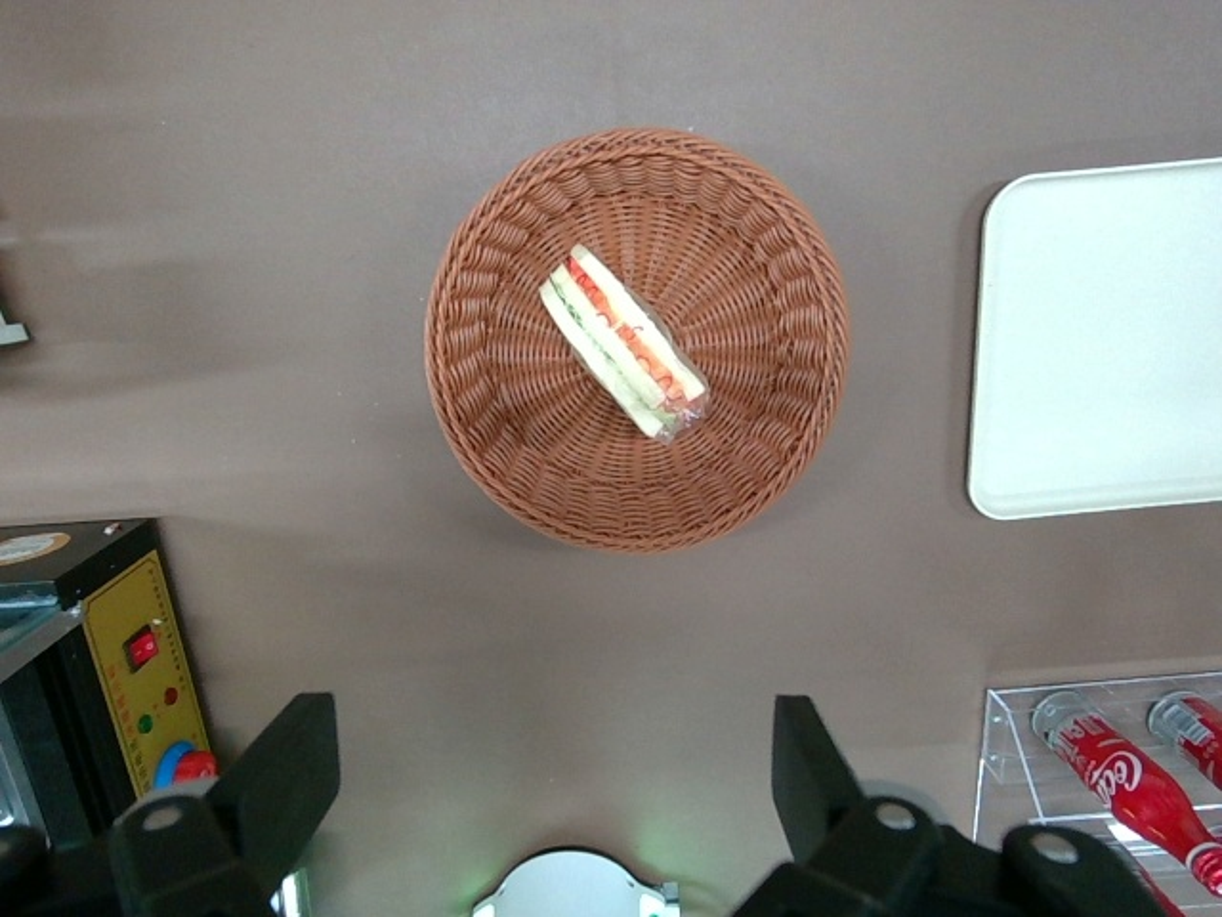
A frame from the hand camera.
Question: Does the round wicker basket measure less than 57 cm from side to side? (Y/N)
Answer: Y

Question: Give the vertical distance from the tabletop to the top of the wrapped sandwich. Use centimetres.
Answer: Around 13.4 cm

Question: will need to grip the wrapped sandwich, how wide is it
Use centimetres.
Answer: Around 5.2 cm

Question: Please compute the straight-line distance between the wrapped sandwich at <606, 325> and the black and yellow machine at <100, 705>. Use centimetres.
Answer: Around 43.5 cm

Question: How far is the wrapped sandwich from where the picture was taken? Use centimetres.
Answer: Around 47.6 cm

